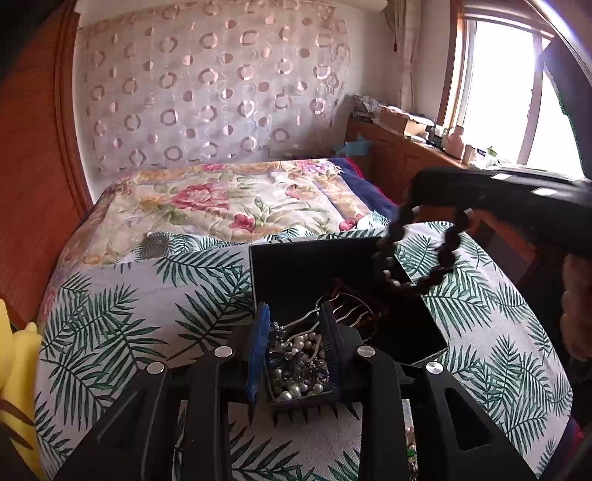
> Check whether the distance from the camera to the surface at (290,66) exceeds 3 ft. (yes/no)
Yes.
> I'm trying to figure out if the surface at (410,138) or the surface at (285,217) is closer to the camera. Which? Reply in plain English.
Checking the surface at (410,138) against the surface at (285,217), the one with less depth is the surface at (285,217).
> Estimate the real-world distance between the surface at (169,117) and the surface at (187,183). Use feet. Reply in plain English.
The surface at (187,183) lies at a distance from the surface at (169,117) of about 3.1 ft.
